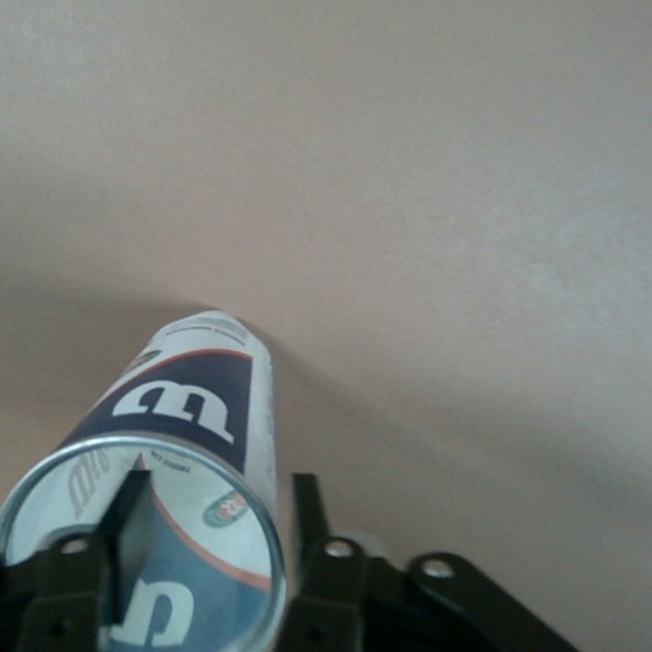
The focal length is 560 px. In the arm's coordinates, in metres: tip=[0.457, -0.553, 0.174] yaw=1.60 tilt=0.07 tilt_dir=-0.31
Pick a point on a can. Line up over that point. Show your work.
Can: pixel (186, 415)
Going straight down, the gripper lands at: (245, 372)
Error right in the picture ≈ -0.010 m
Error up in the picture ≈ 0.031 m, ignoring height (the point only appears below the landing spot because of the viewpoint)
Picture right, in the arm's axes = (cos(yaw), sin(yaw)) = (cos(1.60), sin(1.60)) = (-0.029, 1.000)
Picture up, in the arm's axes = (-sin(yaw), cos(yaw)) = (-1.000, -0.029)
Move = error right × picture right + error up × picture up = -0.010 × (-0.029, 1.000) + 0.031 × (-1.000, -0.029) = (-0.031, -0.011) m
New position = tip + move = (0.457, -0.553) + (-0.031, -0.011) = (0.426, -0.564) m
Distance to move = √((-0.031)² + (-0.011)²) = 0.033 m
Lined up before moving (within 0.02 m)? 0.033 ≥ 0.02, so no
